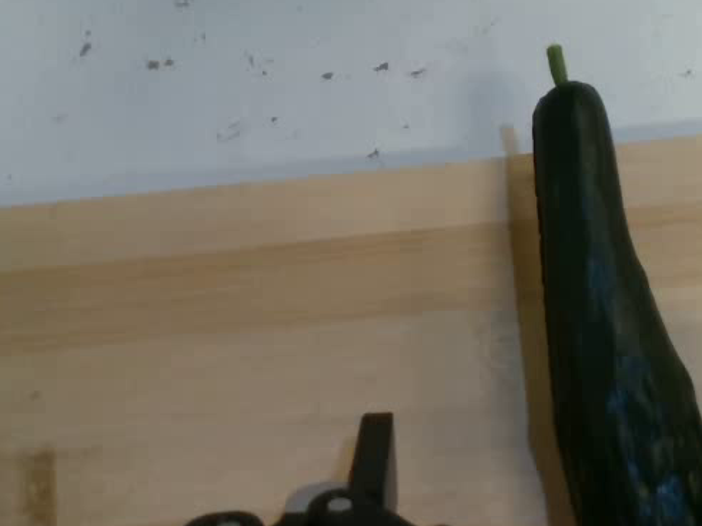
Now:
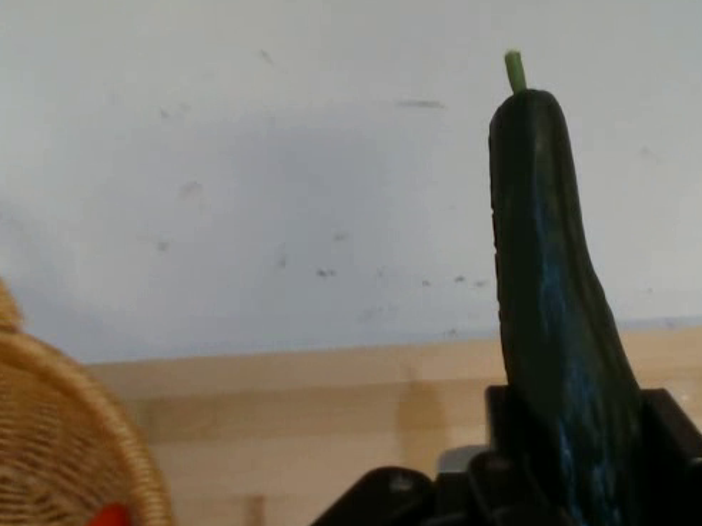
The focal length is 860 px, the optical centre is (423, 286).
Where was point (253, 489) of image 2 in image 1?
[33, 440]
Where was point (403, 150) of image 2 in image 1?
out of view
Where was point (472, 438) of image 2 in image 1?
[417, 331]
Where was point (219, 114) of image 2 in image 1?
out of view
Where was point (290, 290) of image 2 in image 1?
[95, 94]
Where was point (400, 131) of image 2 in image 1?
out of view
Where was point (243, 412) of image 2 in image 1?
[16, 306]
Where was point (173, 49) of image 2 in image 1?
out of view
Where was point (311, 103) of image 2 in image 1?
out of view
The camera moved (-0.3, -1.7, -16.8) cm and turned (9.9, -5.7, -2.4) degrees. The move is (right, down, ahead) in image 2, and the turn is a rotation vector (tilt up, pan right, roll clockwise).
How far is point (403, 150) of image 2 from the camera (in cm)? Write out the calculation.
In image 1: out of view, so can't triangulate
Depth by eye ≈ 49.4 cm
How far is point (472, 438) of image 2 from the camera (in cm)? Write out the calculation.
In image 1: (417, 331)
Lens distortion: small
Without the rotation = (417, 331) rotated by (-9.9, 5.7, 2.4) degrees = (499, 485)
Disparity in y = 485 − 438 = 47 px
Pixels from centre = 485 − 286 = 199 px
Depth = (focal length × move down − pixels from centre × move ahead) ÷ disparity = (860 × (-1.7) − 199 × (-16.8)) ÷ 47 = (-1462 − (-3343.2)) ÷ 47 = 1881.2 ÷ 47 = 40.0 cm
